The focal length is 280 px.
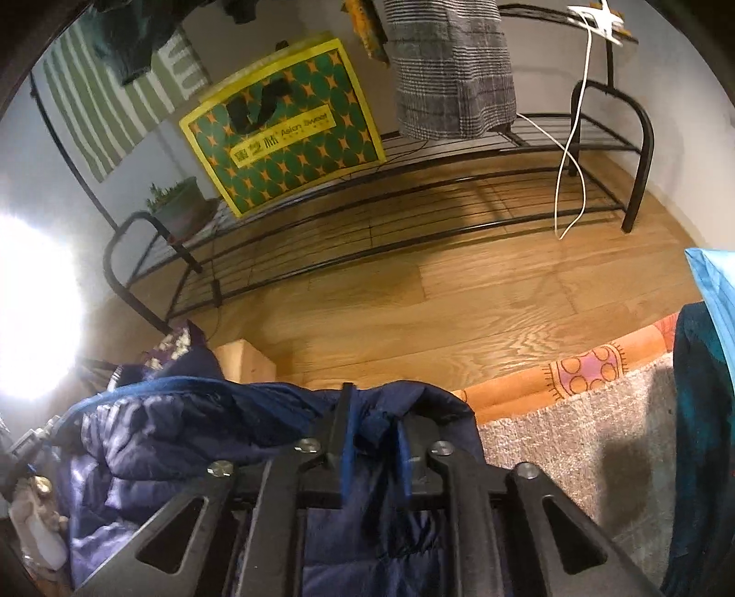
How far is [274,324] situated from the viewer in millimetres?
676

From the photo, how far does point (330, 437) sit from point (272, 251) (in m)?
0.851

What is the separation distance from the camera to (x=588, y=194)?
2.056 ft

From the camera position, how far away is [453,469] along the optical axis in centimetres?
6.7

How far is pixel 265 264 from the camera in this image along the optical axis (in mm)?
815

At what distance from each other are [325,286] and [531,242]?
54.2 cm

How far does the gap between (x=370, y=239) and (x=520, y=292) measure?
40.8 cm

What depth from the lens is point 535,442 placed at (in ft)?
0.385

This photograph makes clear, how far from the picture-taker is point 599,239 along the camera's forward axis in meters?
0.565

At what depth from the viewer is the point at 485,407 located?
0.455 feet

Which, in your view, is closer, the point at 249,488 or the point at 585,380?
the point at 249,488

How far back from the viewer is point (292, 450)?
0.075m

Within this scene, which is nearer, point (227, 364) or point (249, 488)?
point (249, 488)

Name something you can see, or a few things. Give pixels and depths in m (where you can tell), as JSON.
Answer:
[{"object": "blue garment", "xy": [707, 368]}, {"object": "black wire rack", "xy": [413, 183]}, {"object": "yellow-green box", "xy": [284, 123], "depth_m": 0.397}]

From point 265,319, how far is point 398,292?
0.342 metres

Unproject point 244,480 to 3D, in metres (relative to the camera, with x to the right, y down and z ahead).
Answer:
(-0.036, 0.046, 0.064)

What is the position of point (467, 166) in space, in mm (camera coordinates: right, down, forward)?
(319, -494, 808)
